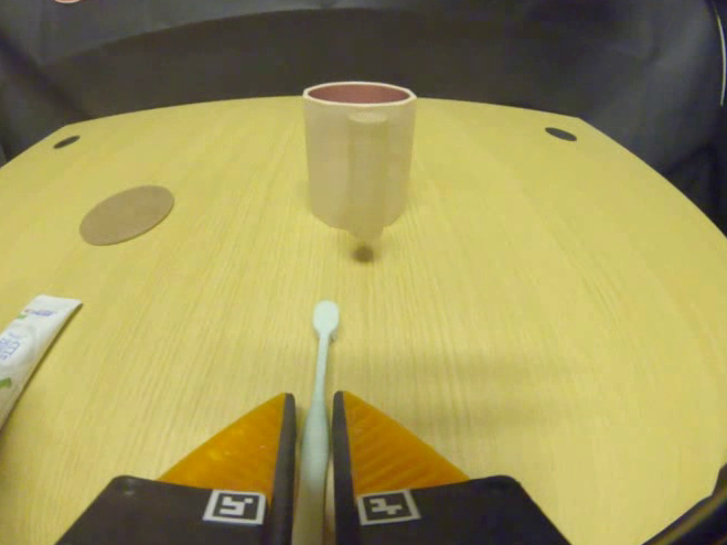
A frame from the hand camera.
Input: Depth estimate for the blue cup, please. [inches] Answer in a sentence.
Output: I don't see a blue cup.
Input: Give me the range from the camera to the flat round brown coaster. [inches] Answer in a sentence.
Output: Its depth is about 10.7 inches.
